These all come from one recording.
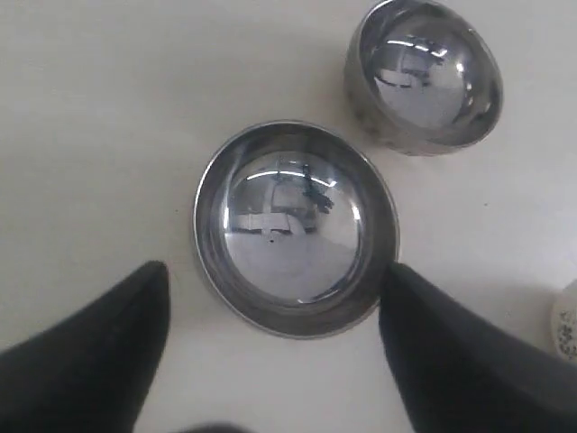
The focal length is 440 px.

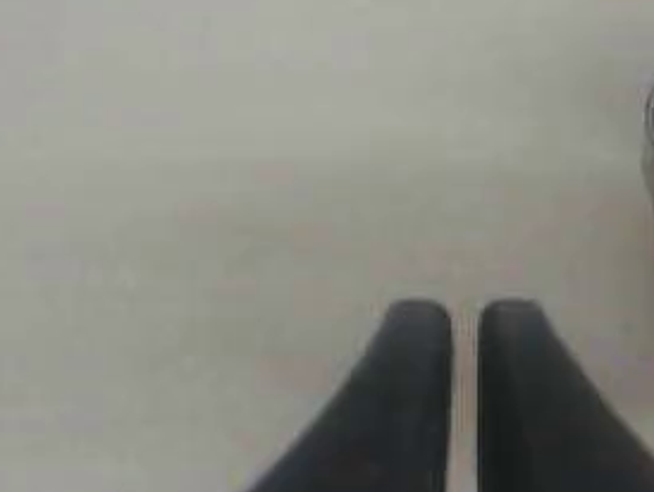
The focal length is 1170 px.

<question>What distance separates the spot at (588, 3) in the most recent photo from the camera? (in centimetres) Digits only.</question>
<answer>57.9</answer>
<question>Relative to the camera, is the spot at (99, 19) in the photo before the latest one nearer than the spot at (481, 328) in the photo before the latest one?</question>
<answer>nope</answer>
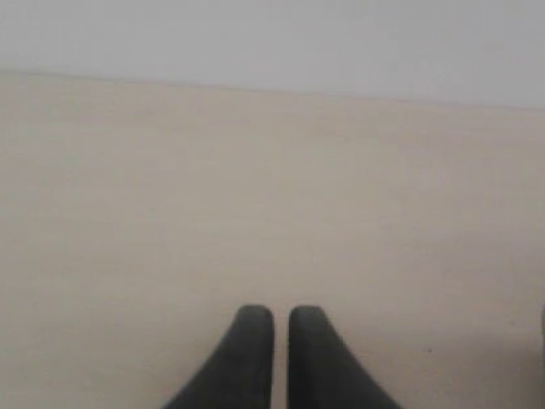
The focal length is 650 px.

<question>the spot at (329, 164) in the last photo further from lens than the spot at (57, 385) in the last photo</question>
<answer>yep</answer>
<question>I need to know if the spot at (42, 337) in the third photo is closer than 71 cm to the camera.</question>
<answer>yep</answer>
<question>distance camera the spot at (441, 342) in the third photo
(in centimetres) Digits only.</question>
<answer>38.9</answer>
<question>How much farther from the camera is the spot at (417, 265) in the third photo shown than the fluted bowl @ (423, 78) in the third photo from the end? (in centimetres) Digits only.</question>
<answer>7.5</answer>
